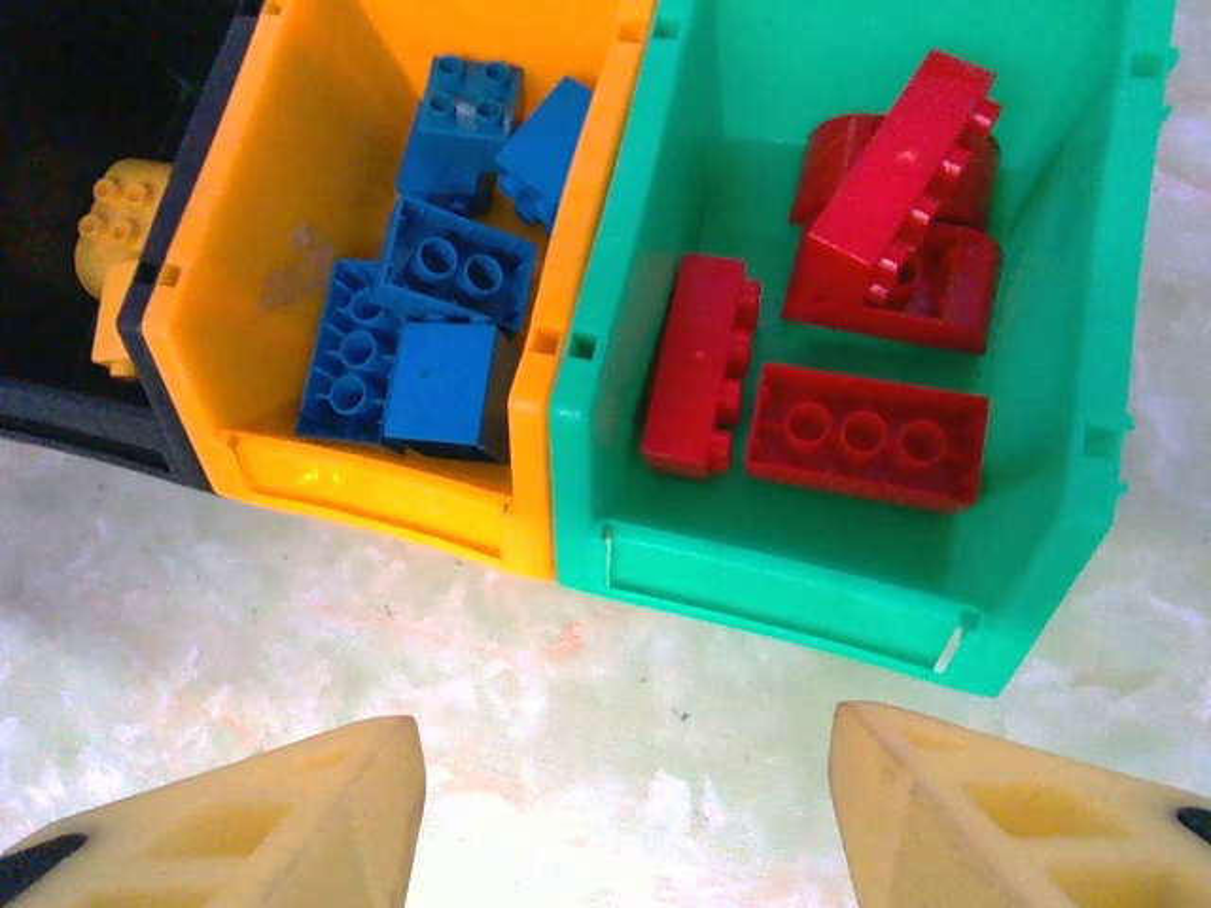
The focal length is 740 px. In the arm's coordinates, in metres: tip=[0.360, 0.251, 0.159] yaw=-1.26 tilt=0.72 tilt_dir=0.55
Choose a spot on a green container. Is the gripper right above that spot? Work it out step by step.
Green container: pixel (797, 568)
Spot straight below the gripper: (720, 689)
Error right in the image ≈ 0.026 m
Error up in the image ≈ 0.031 m
Image right, in the arm's axes = (cos(yaw), sin(yaw)) = (cos(-1.26), sin(-1.26)) = (0.306, -0.952)
Image up, in the arm's axes = (-sin(yaw), cos(yaw)) = (0.952, 0.306)
Move = error right · image right + error up · image up = 0.026 · (0.306, -0.952) + 0.031 · (0.952, 0.306) = (0.037, -0.015) m
Target = tip + move = (0.360, 0.251) + (0.037, -0.015) = (0.397, 0.236) m
Length of the move = √(0.037² + (-0.015)²) = 0.040 m
Lined up (within 0.02 m)? 0.040 ≥ 0.02, so no
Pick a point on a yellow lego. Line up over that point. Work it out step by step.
Yellow lego: pixel (120, 220)
Spot straight below the gripper: (720, 689)
Error right in the image ≈ -0.219 m
Error up in the image ≈ 0.176 m
Image right, in the arm's axes = (cos(yaw), sin(yaw)) = (cos(-1.26), sin(-1.26)) = (0.306, -0.952)
Image up, in the arm's axes = (-sin(yaw), cos(yaw)) = (0.952, 0.306)
Move = error right · image right + error up · image up = -0.219 · (0.306, -0.952) + 0.176 · (0.952, 0.306) = (0.101, 0.262) m
Target = tip + move = (0.360, 0.251) + (0.101, 0.262) = (0.461, 0.513) m
Length of the move = √(0.101² + 0.262²) = 0.281 m
Already lined up (within 0.02 m)? 0.281 ≥ 0.02, so no
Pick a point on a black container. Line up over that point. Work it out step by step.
Black container: pixel (78, 407)
Spot straight below the gripper: (720, 689)
Error right in the image ≈ -0.205 m
Error up in the image ≈ 0.094 m
Image right, in the arm's axes = (cos(yaw), sin(yaw)) = (cos(-1.26), sin(-1.26)) = (0.306, -0.952)
Image up, in the arm's axes = (-sin(yaw), cos(yaw)) = (0.952, 0.306)
Move = error right · image right + error up · image up = -0.205 · (0.306, -0.952) + 0.094 · (0.952, 0.306) = (0.027, 0.224) m
Target = tip + move = (0.360, 0.251) + (0.027, 0.224) = (0.387, 0.475) m
Length of the move = √(0.027² + 0.224²) = 0.226 m
Already lined up (within 0.02 m)? 0.226 ≥ 0.02, so no
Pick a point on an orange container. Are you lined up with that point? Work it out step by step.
Orange container: pixel (360, 481)
Spot straight below the gripper: (720, 689)
Error right in the image ≈ -0.099 m
Error up in the image ≈ 0.062 m
Image right, in the arm's axes = (cos(yaw), sin(yaw)) = (cos(-1.26), sin(-1.26)) = (0.306, -0.952)
Image up, in the arm's axes = (-sin(yaw), cos(yaw)) = (0.952, 0.306)
Move = error right · image right + error up · image up = -0.099 · (0.306, -0.952) + 0.062 · (0.952, 0.306) = (0.029, 0.113) m
Target = tip + move = (0.360, 0.251) + (0.029, 0.113) = (0.389, 0.364) m
Length of the move = √(0.029² + 0.113²) = 0.117 m
Lined up (within 0.02 m)? 0.117 ≥ 0.02, so no
